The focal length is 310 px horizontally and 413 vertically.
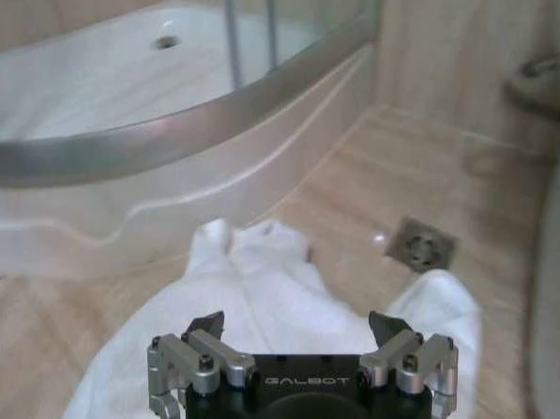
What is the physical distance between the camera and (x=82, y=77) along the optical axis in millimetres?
904

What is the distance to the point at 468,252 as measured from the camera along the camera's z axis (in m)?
0.552

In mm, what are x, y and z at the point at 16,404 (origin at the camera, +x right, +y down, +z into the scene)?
(-399, 222, 461)

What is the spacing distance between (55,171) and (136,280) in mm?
191

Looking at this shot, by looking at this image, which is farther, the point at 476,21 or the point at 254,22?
the point at 254,22

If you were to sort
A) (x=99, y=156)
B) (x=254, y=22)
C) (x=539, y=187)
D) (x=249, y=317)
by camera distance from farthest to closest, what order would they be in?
(x=254, y=22)
(x=539, y=187)
(x=99, y=156)
(x=249, y=317)

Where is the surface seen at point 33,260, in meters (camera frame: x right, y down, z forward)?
(-0.463, 0.072, 0.574)

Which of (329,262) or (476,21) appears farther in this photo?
(476,21)

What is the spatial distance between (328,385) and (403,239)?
0.502 m

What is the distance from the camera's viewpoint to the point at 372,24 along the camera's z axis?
812mm

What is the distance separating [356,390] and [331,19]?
855mm

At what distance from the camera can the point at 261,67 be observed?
1.901ft

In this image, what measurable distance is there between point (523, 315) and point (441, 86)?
463 mm

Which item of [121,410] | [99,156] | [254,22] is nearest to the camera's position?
[121,410]

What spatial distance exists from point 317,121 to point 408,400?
2.096ft

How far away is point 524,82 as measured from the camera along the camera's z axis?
26.03 inches

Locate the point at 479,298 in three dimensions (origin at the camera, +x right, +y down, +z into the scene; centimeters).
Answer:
(33.1, 11.0, 49.7)

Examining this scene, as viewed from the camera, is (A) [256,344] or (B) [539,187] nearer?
(A) [256,344]

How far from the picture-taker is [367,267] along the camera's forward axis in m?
0.547

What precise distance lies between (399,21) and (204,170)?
1.869ft

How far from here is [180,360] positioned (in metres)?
0.140

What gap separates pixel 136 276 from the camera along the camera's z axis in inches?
22.86

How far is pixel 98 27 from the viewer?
1.059m
